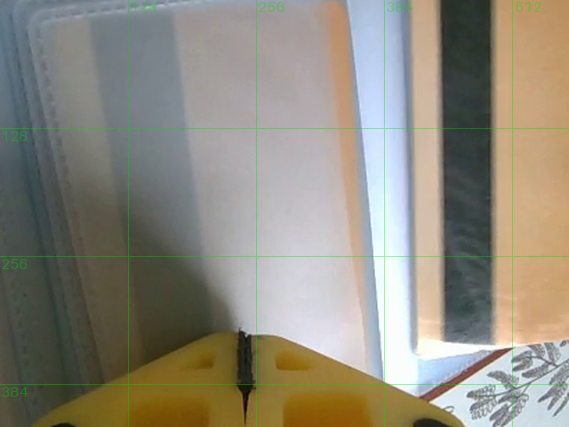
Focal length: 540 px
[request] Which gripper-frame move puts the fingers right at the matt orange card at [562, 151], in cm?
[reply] 7.4 to the right / 2.1 up / 4.4 forward
